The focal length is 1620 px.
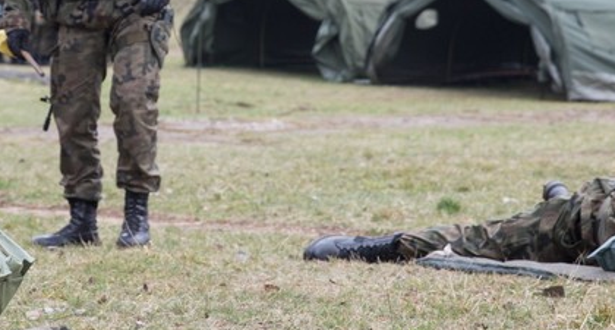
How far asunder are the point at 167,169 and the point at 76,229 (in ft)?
15.5

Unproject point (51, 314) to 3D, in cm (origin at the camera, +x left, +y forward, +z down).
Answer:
(93, 586, 54)

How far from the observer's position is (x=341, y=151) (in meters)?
13.9

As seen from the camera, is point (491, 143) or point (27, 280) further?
point (491, 143)

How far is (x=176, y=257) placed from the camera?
7.29 metres

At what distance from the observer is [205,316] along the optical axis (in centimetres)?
581

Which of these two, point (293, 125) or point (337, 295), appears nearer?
point (337, 295)

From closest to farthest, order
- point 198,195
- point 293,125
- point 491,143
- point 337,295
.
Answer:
point 337,295 < point 198,195 < point 491,143 < point 293,125

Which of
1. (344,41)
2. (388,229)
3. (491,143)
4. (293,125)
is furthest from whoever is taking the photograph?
(344,41)

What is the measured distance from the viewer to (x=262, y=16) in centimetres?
3147

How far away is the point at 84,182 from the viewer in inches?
303

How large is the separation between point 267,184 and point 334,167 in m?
1.16

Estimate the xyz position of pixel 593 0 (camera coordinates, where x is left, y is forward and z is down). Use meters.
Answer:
(-4.26, 24.40, -2.45)

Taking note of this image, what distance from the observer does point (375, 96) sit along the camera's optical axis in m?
23.8

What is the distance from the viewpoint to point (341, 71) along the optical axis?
27.2m

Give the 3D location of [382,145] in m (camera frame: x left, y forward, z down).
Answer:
(-0.67, 14.63, -0.17)

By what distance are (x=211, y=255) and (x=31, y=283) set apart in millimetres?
1155

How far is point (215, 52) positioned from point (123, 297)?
82.0 ft

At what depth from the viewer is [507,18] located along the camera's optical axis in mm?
26247

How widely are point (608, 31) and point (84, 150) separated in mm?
17270

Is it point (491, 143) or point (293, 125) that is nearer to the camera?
point (491, 143)

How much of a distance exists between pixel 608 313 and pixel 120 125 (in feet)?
9.25

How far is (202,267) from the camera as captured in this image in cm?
702
